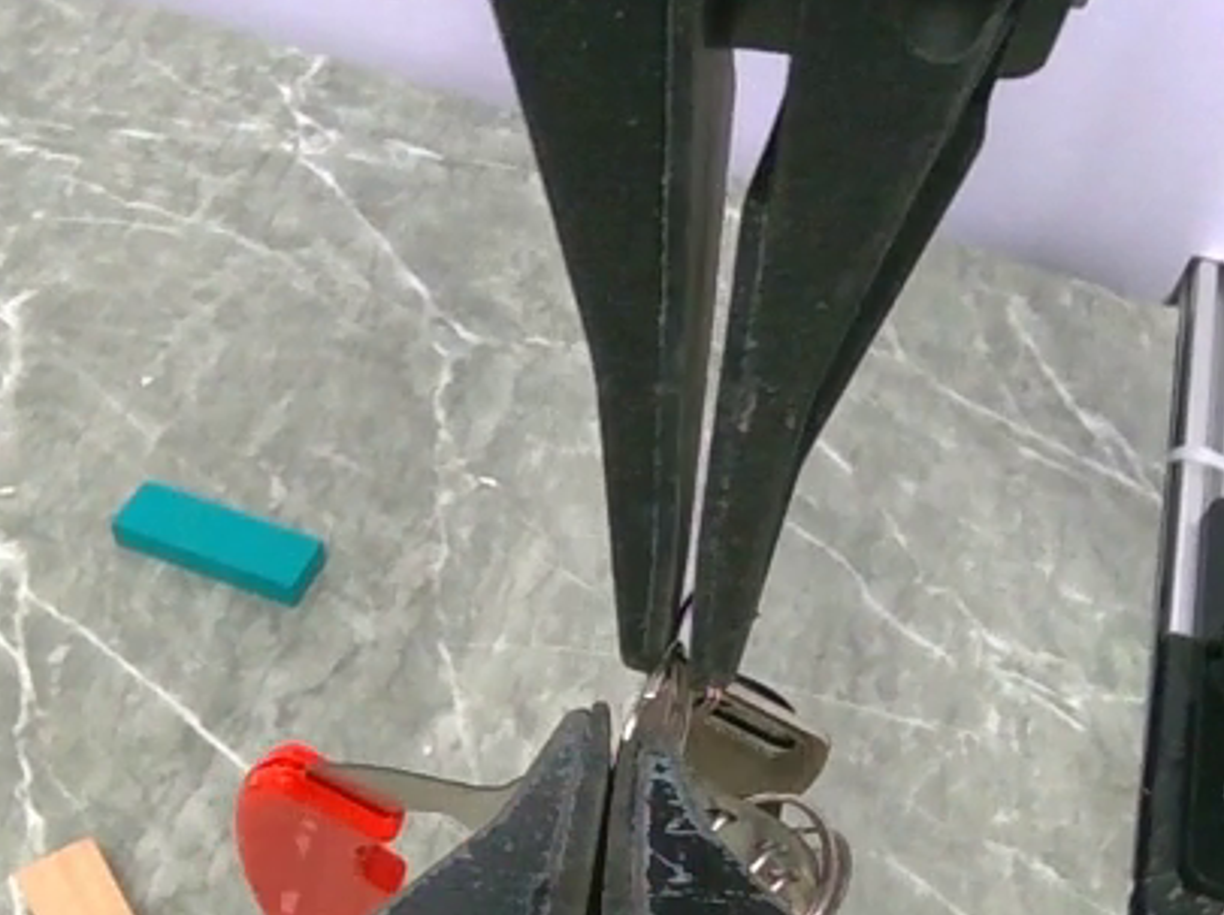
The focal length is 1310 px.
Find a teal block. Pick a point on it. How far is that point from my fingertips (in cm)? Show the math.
Where the fingertips would meet: at (623, 744), depth ≈ 14.9 cm
Teal block: at (185, 529), depth ≈ 49.1 cm
Forward = object depth - fingertip depth = 49.1 - 14.9 = 34.2 cm
Right of the fingertips ≈ -17.9 cm
Down from the fingertips ≈ -4.0 cm
Total distance = √(forward² + right² + down²) = √(34.2² + (-17.9)² + (-4.0)²) = 38.8 cm
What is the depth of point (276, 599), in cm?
48.8
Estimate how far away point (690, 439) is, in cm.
13.1
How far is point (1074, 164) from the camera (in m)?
0.684
